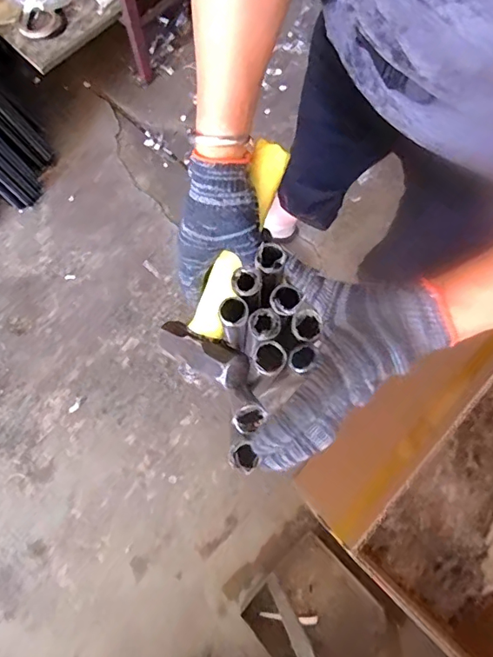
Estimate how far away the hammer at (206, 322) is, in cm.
46.5
